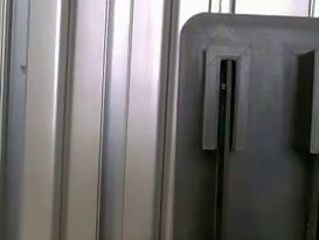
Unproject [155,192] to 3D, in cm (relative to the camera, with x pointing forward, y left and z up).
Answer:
(18.4, 0.2, -2.9)

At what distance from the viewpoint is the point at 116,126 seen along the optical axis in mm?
186

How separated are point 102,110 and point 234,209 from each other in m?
0.06

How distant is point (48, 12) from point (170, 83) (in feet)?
0.18

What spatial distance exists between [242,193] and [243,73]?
4.9cm

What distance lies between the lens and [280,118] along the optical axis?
0.568 feet

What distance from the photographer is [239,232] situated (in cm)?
17.5

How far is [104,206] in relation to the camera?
0.614 ft

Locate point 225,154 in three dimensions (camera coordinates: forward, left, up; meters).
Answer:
(0.157, -0.023, -0.012)

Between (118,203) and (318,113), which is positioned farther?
(118,203)

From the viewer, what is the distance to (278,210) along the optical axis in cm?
17.4

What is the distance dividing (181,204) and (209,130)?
37 millimetres

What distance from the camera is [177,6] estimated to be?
0.595 feet

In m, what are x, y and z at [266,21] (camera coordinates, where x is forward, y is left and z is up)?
(0.173, -0.041, 0.038)

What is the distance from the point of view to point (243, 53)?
0.15 metres

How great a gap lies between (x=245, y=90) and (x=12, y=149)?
0.317ft

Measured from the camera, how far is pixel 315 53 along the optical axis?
0.15 m

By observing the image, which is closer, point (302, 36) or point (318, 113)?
point (318, 113)

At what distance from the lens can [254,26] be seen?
0.17m

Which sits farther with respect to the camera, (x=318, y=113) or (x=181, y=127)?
(x=181, y=127)

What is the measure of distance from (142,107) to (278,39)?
5.9 centimetres
